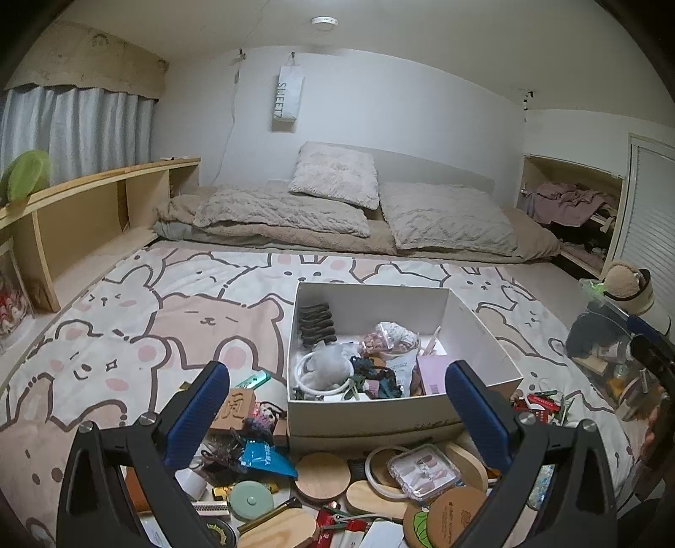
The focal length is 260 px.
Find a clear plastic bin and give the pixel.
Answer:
(612,350)

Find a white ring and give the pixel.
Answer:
[314, 380]

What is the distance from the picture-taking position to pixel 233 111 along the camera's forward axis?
102.5cm

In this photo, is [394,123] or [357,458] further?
[394,123]

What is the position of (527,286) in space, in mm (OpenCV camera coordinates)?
(759, -11, 811)

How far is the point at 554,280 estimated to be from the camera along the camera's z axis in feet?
2.912

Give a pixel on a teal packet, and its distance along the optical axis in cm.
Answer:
(264, 458), 24.2 cm

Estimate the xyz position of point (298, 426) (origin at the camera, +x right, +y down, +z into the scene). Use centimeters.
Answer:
(-3.9, 15.2, 25.5)

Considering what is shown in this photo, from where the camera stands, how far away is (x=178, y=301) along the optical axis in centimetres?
54.6

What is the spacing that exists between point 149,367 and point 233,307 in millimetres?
256

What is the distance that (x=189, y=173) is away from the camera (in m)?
1.137

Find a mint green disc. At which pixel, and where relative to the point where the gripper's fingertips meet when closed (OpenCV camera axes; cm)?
(251,502), offset (-9.0, 19.8, 6.9)

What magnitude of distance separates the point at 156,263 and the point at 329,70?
1.191 metres

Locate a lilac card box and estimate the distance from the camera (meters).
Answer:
(433, 373), 0.382 meters

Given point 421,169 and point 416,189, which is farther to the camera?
point 421,169

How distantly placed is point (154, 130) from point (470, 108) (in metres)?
1.815

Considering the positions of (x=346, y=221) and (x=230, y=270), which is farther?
(x=346, y=221)

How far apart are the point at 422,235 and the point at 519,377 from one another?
2.599 feet

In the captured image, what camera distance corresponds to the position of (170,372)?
14.30 inches

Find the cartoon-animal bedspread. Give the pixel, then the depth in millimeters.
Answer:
(127, 321), 431 millimeters

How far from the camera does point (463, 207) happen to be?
1072mm

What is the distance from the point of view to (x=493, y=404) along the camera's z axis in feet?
0.235

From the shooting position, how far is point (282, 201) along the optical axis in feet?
3.129
